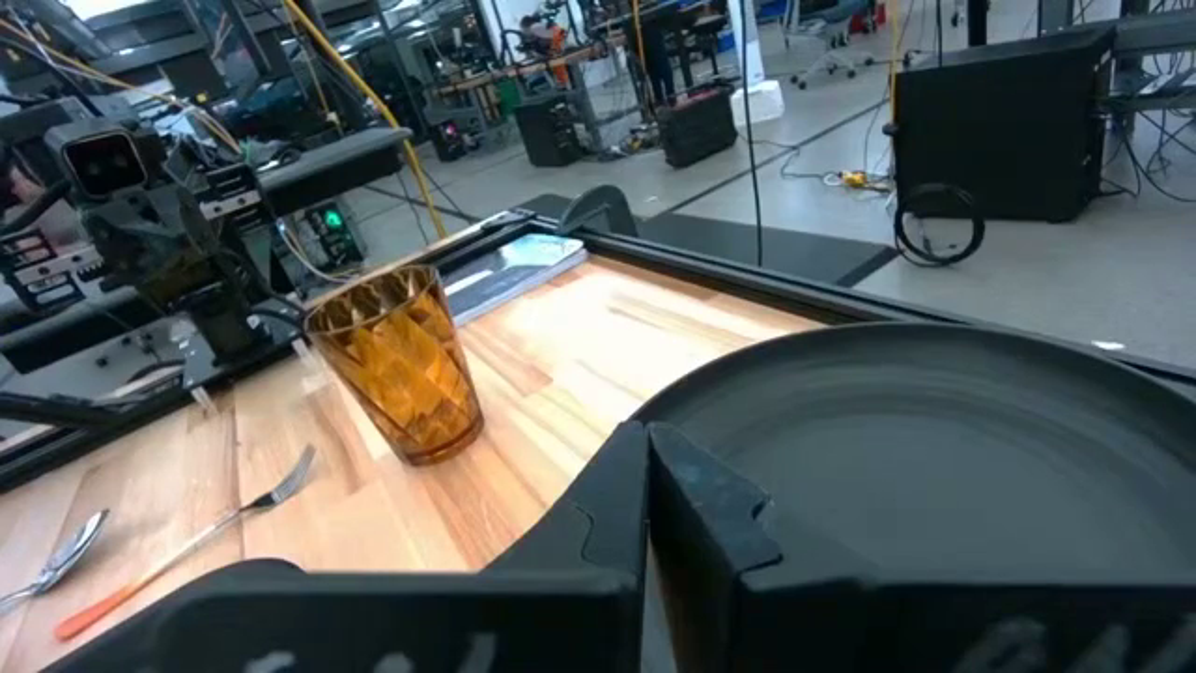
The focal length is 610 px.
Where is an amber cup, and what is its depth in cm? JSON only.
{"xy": [380, 326], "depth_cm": 35.5}
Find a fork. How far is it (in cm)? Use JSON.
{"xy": [85, 617], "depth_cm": 37.0}
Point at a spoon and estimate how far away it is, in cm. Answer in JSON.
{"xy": [68, 552], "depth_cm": 42.7}
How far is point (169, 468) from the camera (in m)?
0.518
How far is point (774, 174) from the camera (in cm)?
342.9
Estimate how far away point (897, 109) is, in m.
2.148
